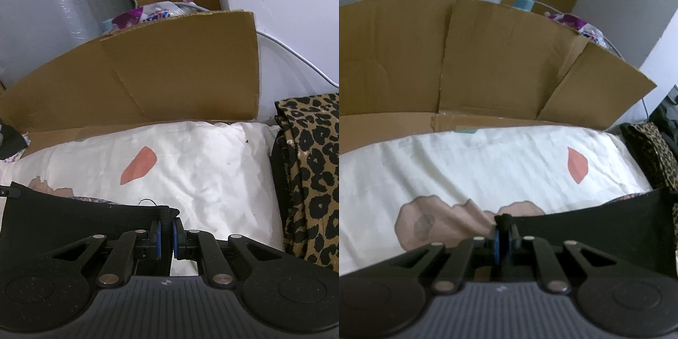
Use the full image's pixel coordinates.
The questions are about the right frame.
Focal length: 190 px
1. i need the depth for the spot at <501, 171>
about 27.6 centimeters
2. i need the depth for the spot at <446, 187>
about 22.6 centimeters
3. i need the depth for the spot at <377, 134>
about 26.6 centimeters
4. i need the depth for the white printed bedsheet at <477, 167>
about 26.6 centimeters
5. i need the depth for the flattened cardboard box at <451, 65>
about 24.0 centimeters
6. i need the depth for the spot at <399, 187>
about 20.6 centimeters
